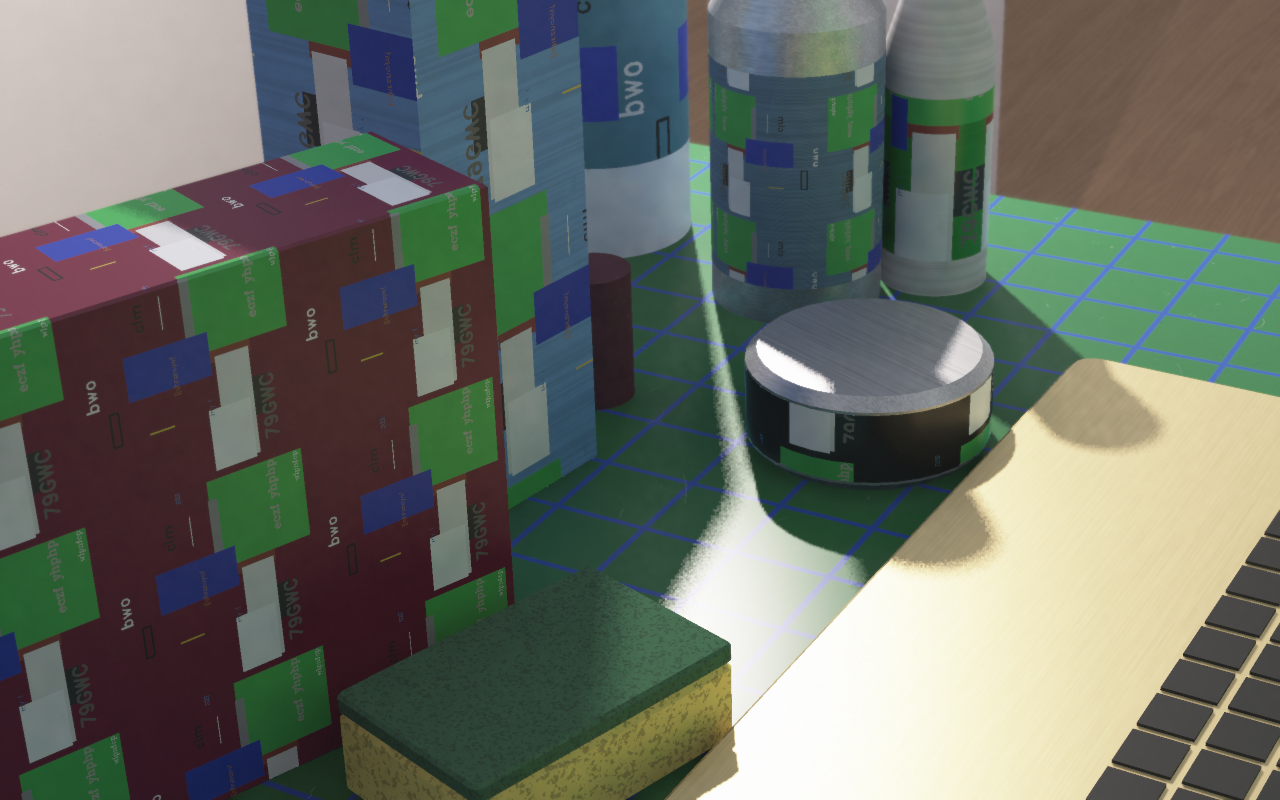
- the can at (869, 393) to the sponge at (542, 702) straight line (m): 0.195
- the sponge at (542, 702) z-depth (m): 0.583
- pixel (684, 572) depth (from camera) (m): 0.699
